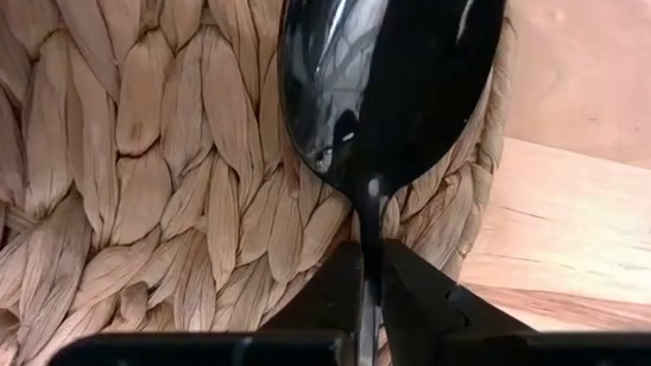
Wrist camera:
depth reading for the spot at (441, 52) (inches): 3.6
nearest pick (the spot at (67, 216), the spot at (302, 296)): spot at (302, 296)
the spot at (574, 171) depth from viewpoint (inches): 4.4
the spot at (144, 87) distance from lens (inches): 3.5
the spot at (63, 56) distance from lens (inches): 3.4
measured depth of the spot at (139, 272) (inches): 4.1
